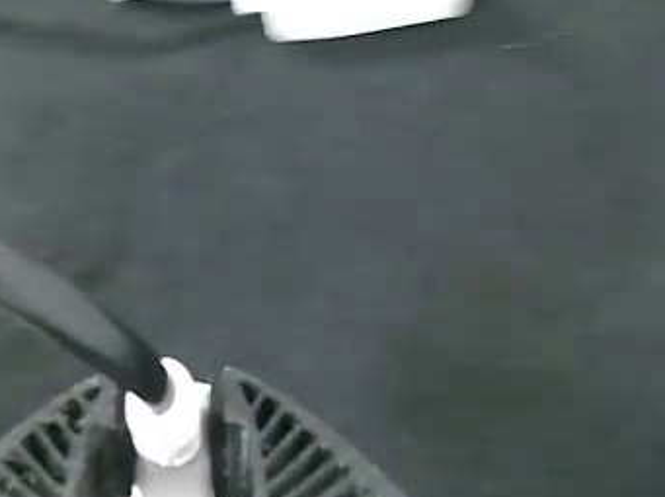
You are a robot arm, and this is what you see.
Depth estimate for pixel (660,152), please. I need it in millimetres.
Roughly 219 millimetres.
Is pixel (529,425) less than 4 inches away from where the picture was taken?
No.
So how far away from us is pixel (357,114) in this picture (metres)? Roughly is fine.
Roughly 0.23 metres.
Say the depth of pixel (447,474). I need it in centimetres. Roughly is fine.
Roughly 19 centimetres.
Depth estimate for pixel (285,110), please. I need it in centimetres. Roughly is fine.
Roughly 23 centimetres.
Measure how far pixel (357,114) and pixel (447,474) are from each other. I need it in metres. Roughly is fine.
Roughly 0.09 metres.
